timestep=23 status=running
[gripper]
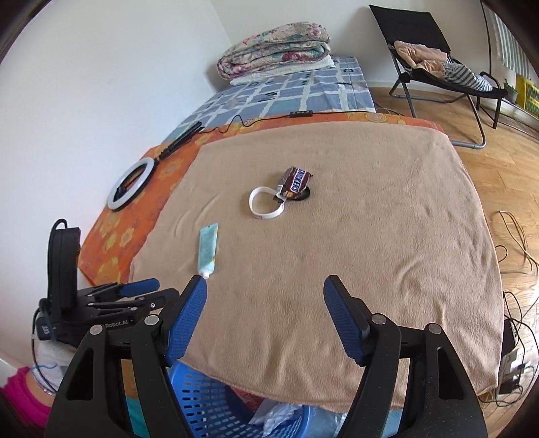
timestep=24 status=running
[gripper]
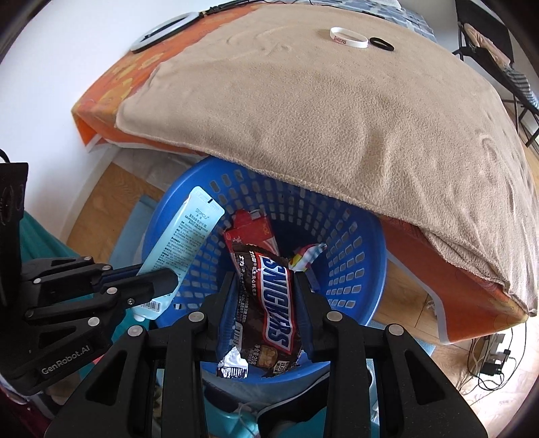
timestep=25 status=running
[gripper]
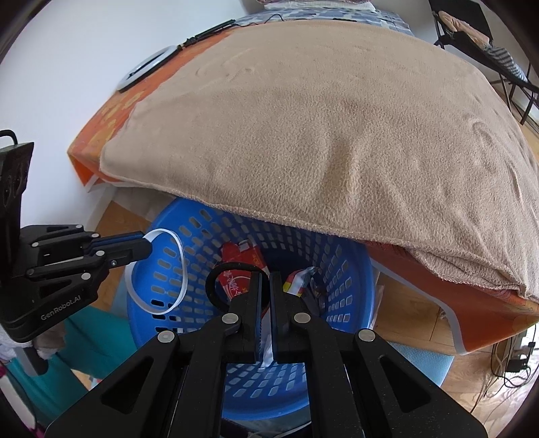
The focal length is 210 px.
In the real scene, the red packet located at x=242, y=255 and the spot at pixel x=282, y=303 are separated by 24.3 centimetres, point to point.
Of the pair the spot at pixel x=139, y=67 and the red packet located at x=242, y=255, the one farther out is the spot at pixel x=139, y=67.
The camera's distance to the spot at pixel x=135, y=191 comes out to 65.8 centimetres.
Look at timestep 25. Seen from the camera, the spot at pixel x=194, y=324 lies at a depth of 27.4 centimetres.
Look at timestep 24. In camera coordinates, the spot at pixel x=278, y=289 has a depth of 10.8 centimetres.
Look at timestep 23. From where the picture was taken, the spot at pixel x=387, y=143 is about 35.6 centimetres away.
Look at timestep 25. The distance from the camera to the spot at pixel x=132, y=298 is 17.9 centimetres.
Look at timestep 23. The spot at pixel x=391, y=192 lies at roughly 28.9 centimetres from the camera.
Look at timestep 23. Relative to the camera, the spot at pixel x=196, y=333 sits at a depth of 25.5 centimetres.
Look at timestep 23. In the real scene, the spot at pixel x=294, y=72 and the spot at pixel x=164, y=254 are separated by 122.4 centimetres, point to point.
